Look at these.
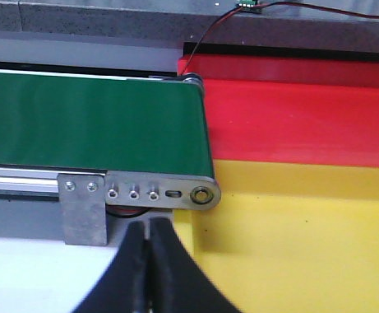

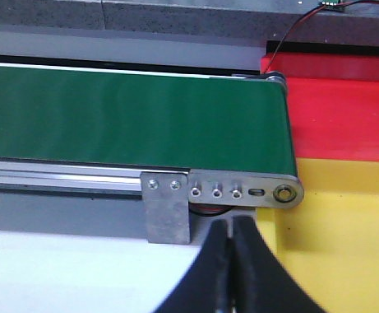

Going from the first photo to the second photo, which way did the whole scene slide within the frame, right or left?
right
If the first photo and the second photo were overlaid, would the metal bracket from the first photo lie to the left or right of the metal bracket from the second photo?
left
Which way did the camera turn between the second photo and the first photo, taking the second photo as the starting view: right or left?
right
